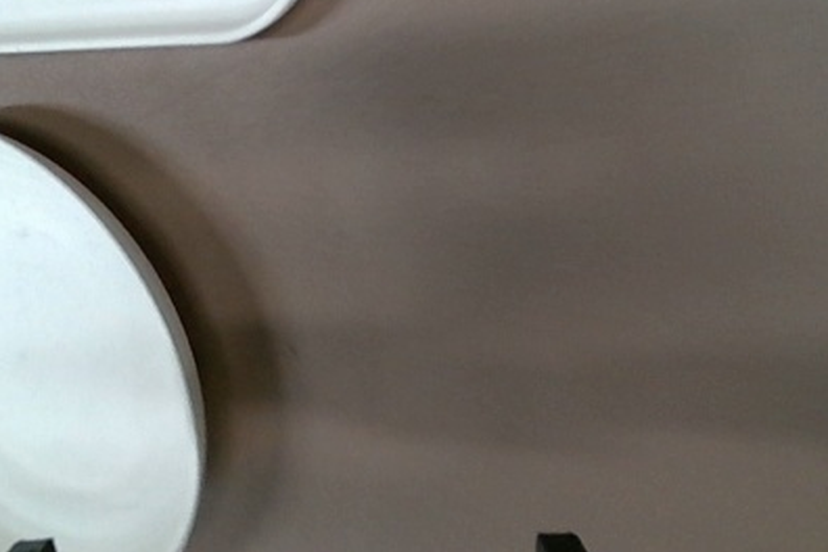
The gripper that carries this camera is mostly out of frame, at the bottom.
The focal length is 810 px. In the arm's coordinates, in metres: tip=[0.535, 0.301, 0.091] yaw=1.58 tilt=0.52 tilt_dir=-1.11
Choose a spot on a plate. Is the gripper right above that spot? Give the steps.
Plate: pixel (1, 346)
Where the gripper would land: (461, 355)
Error right in the image ~ -0.202 m
Error up in the image ~ -0.036 m
Image right, in the arm's axes = (cos(yaw), sin(yaw)) = (cos(1.58), sin(1.58)) = (-0.009, 1.000)
Image up, in the arm's axes = (-sin(yaw), cos(yaw)) = (-1.000, -0.009)
Move = error right * image right + error up * image up = -0.202 * (-0.009, 1.000) + (-0.036) * (-1.000, -0.009) = (0.038, -0.202) m
Target = tip + move = (0.535, 0.301) + (0.038, -0.202) = (0.573, 0.099) m
Distance to move = sqrt(0.038**2 + (-0.202)**2) = 0.206 m
Lined up (within 0.02 m)? 0.206 >= 0.02, so no
